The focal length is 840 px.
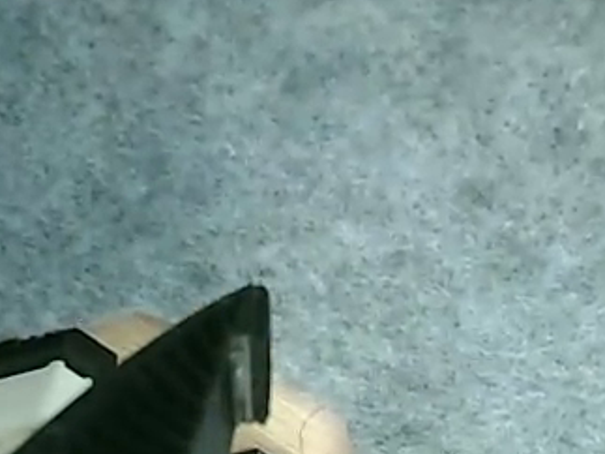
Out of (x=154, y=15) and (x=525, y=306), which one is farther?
(x=525, y=306)

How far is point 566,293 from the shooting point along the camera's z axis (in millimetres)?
182

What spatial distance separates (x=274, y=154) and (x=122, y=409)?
0.074 m

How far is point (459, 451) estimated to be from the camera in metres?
0.204

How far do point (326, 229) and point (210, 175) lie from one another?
26mm

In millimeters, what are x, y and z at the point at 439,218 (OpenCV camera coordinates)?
(28, -2, 172)

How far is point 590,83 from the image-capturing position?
0.158 meters

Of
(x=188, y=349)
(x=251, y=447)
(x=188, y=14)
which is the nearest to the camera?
(x=188, y=349)

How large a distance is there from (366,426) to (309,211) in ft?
0.192

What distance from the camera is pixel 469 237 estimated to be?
175 millimetres

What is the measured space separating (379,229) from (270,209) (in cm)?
2.3

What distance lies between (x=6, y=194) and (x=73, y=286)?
24mm

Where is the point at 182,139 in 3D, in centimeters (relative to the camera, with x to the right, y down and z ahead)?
(-2.3, -1.7, 16.3)

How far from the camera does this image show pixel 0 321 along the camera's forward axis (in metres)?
0.183

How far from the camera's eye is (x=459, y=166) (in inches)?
6.55

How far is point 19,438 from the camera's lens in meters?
0.173

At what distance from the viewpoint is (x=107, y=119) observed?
0.161m

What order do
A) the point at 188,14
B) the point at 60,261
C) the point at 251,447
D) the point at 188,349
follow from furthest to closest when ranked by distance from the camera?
the point at 251,447, the point at 60,261, the point at 188,14, the point at 188,349

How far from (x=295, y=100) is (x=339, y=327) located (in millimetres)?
54

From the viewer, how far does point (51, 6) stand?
0.491 ft

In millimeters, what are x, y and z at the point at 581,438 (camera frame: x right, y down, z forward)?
(66, 49, 203)

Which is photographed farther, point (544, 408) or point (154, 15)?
point (544, 408)

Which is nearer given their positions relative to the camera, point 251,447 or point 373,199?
point 373,199
